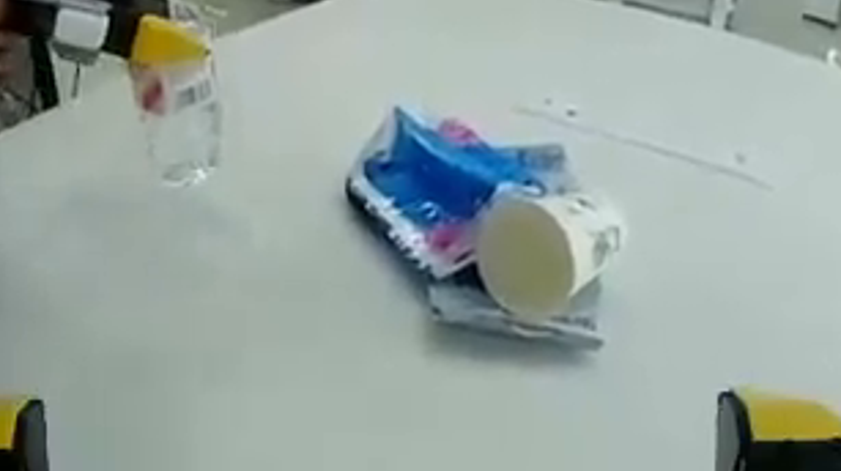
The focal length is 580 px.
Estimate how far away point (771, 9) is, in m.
2.423
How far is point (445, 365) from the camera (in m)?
0.320
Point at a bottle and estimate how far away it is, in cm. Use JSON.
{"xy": [176, 94], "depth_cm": 36.5}
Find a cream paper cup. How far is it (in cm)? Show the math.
Position in the image: (551, 245)
Edges: (551, 195), (551, 316)
Apparent size = 316 - 195 = 121 px
True size: about 6.9 cm
Distance = focal length * true size / apparent size = 580 * 6.9 / 121 = 33.1 cm
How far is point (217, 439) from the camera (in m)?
0.270
